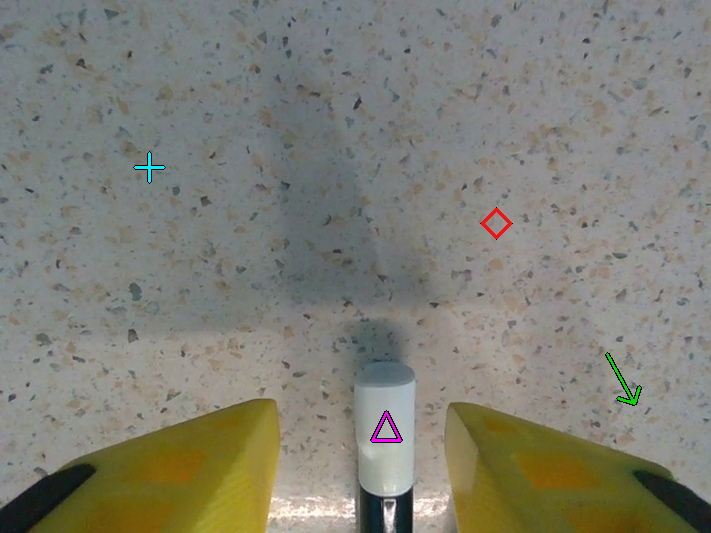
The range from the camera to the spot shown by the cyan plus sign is 0.107 metres.
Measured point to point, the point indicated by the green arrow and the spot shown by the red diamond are 0.071 metres apart.
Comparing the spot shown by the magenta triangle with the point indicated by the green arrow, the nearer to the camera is the spot shown by the magenta triangle.
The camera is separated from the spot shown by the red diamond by 0.117 metres.
